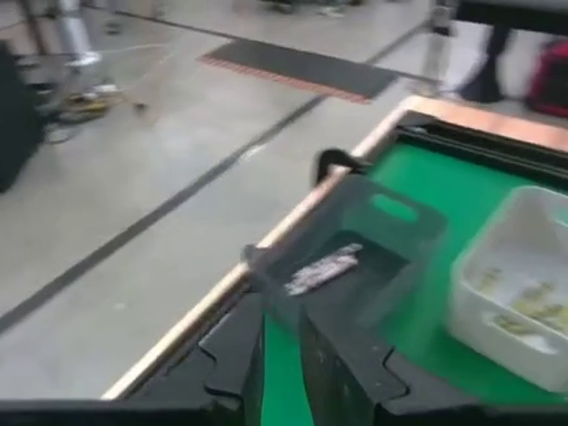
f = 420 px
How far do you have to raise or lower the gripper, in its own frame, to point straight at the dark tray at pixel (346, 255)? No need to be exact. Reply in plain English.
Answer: The up/down offset of the dark tray at pixel (346, 255) from the tool axis, in gripper coordinates, is 14 centimetres down.
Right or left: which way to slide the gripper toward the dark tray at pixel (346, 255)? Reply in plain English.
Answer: For alignment with the dark tray at pixel (346, 255), the direction of travel is right.
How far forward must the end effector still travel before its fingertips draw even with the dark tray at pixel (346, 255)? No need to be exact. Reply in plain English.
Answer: The axial distance from the jaws to the dark tray at pixel (346, 255) is 38 centimetres.
